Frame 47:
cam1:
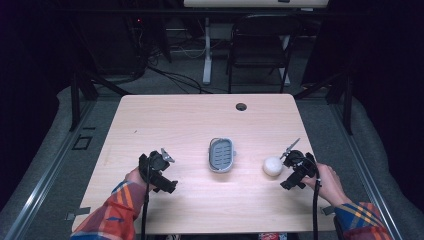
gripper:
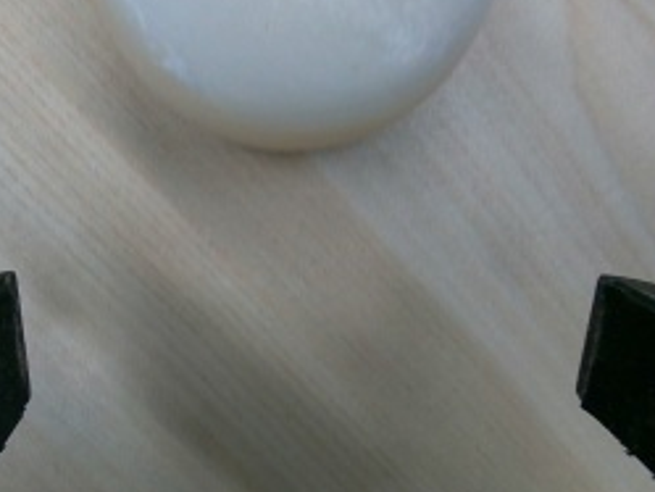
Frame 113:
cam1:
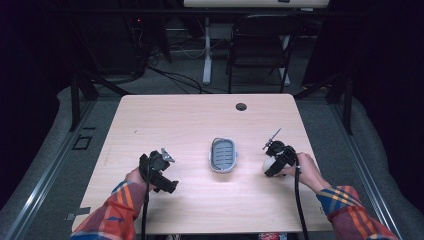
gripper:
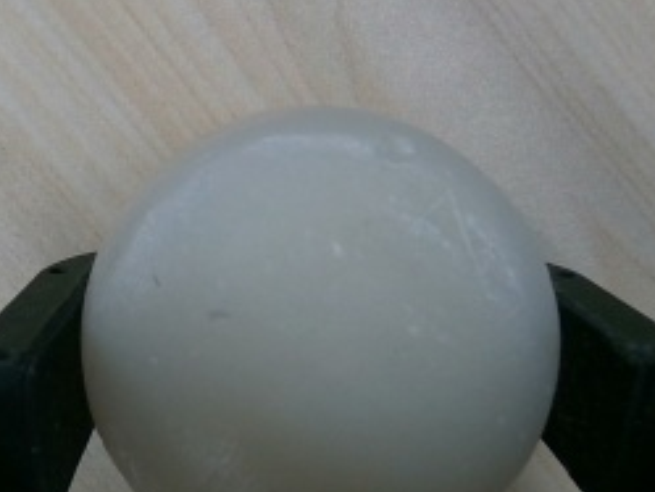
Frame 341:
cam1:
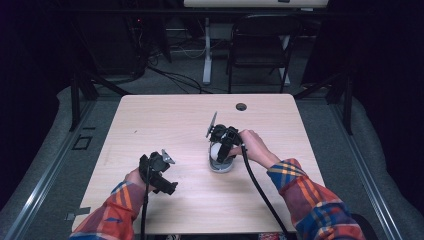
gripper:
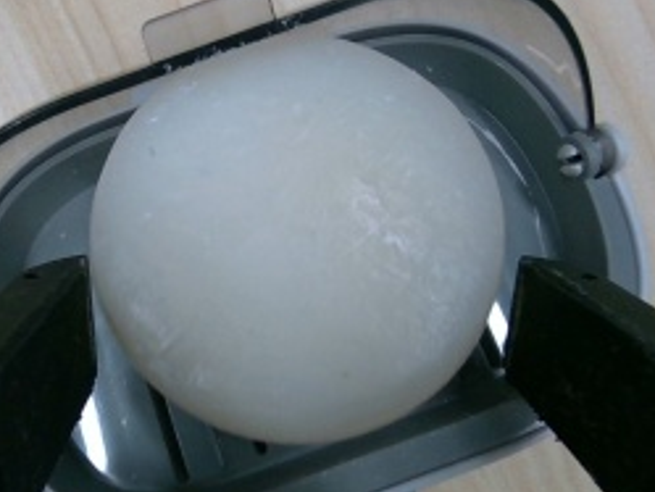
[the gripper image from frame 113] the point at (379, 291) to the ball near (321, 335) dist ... 0.009 meters
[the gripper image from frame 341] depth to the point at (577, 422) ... 0.087 meters
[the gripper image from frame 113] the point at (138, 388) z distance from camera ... 0.071 meters
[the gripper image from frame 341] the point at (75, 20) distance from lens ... 0.138 meters
